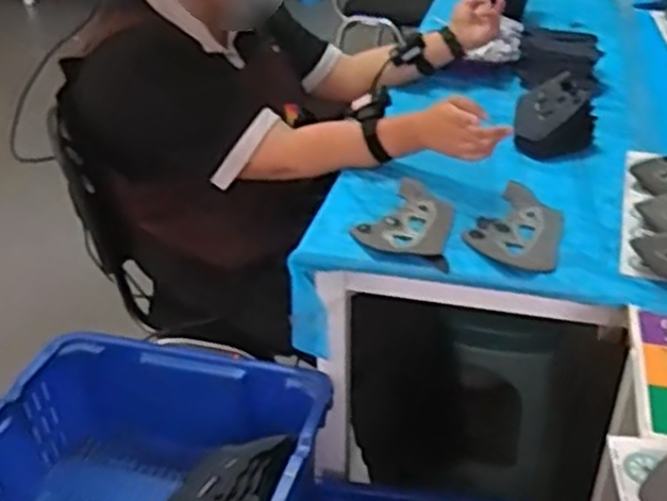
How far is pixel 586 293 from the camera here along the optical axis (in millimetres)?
971

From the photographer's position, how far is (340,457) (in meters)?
1.216

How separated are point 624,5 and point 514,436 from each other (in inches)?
52.33

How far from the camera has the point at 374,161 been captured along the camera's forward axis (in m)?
1.265

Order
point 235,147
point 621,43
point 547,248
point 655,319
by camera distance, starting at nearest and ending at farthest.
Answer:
1. point 655,319
2. point 547,248
3. point 235,147
4. point 621,43

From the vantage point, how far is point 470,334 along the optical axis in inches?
56.10

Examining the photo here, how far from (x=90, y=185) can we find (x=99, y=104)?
136 millimetres

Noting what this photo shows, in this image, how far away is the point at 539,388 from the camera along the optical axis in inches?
57.09

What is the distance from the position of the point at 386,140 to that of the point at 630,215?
0.374 meters

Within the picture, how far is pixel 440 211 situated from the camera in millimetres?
1140

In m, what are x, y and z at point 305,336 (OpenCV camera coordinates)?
(-0.037, 0.120, 1.098)

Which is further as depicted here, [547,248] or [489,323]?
[489,323]

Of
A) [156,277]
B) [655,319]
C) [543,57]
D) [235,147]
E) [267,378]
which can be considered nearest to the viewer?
[655,319]

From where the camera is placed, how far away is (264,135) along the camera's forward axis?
4.222 feet

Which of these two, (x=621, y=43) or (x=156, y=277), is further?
(x=621, y=43)

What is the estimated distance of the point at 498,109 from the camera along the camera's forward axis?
1434mm

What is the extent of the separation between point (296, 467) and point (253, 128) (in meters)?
0.556

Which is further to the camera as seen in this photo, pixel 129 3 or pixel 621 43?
pixel 621 43

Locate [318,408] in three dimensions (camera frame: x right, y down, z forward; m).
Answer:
(-0.020, 0.220, 1.091)

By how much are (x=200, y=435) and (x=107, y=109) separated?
561 mm

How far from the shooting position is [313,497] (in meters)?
1.215

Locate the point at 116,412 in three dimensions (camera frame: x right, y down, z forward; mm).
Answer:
(-329, 249, 1233)

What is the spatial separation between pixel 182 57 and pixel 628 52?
1035 millimetres
